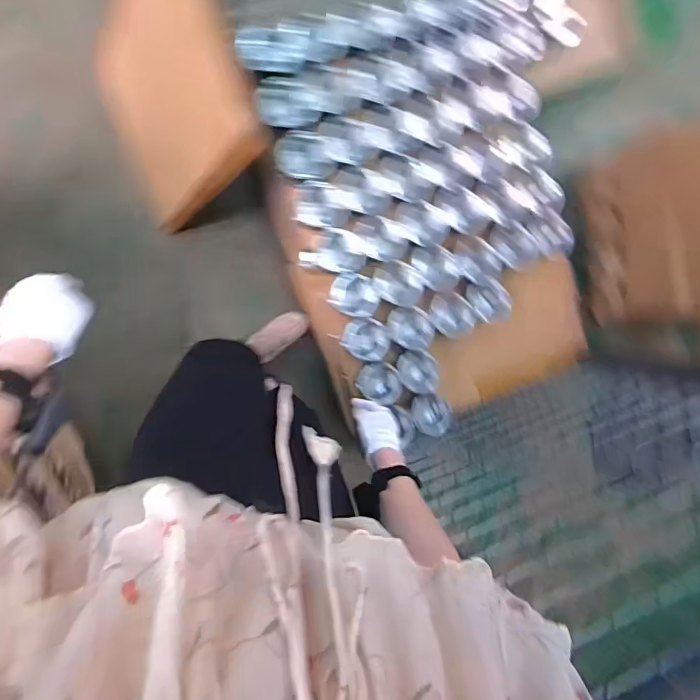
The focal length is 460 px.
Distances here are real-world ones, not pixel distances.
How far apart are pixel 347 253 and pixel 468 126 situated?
43.3cm

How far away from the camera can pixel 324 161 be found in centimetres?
103.9

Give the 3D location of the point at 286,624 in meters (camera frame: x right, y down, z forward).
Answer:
(-0.030, 0.132, 0.218)

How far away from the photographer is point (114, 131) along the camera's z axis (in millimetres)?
1332

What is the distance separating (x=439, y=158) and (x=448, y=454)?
70.2 centimetres

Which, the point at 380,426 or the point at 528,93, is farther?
the point at 528,93

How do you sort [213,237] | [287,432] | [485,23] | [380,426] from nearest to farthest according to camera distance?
[287,432], [380,426], [485,23], [213,237]

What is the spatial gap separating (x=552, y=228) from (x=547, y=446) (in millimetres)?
572

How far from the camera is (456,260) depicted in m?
1.127

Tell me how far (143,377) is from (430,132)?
3.681 feet

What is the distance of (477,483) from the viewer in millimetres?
837

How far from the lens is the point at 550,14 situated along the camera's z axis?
55.61 inches

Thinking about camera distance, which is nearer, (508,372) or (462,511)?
(462,511)

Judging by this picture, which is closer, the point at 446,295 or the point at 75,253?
the point at 446,295

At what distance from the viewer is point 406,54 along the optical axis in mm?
1102

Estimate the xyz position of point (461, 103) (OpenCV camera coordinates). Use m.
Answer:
(0.271, -0.599, 1.108)

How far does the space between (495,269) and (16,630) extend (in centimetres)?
112.1

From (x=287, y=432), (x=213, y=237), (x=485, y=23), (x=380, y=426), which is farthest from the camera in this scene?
(x=213, y=237)

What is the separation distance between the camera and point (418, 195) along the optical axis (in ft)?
3.586

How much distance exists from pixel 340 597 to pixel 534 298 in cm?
102.0

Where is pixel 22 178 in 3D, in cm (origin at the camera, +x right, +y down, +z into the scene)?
(-93.0, -48.5, 129.2)

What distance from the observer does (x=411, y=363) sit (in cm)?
112.6

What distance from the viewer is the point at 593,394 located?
1.043 m
